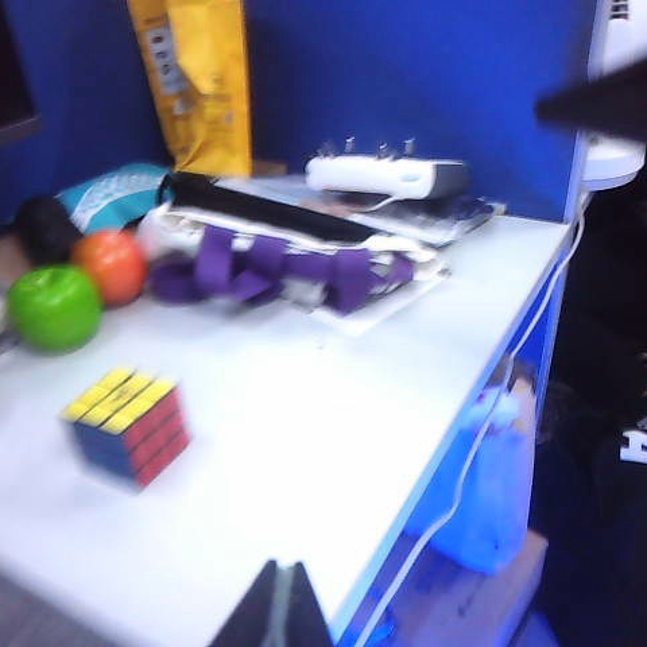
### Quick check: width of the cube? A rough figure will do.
3 in.

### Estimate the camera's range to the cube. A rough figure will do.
16 in.

